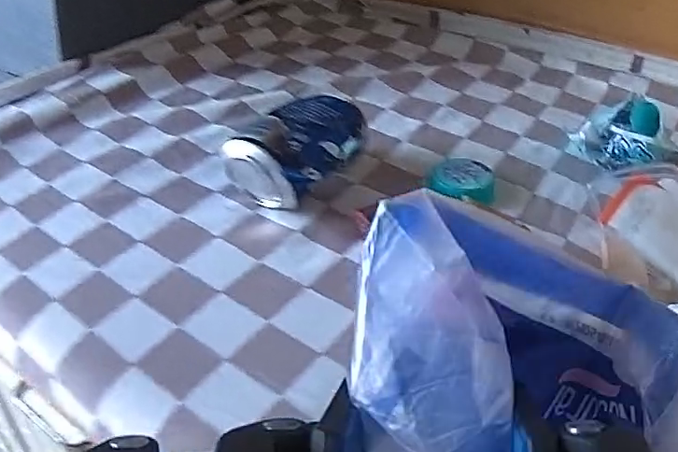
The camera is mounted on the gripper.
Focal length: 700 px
If the photo is rotated 180 degrees, on which side of the teal wrapper at pixel (623, 131) does the blue can at pixel (301, 145) appear, right or left?
right
If you ran np.flipud on the photo, which side would the checkered cloth at pixel (109, 205) appear on, right or left?
left
In the camera's view, which way would the teal wrapper at pixel (623, 131) need to slide to line up with the blue can at pixel (301, 145): left or right?
left
Does a rightward nudge carry the checkered cloth at pixel (109, 205) toward the centre or away from the centre of the image?
toward the centre
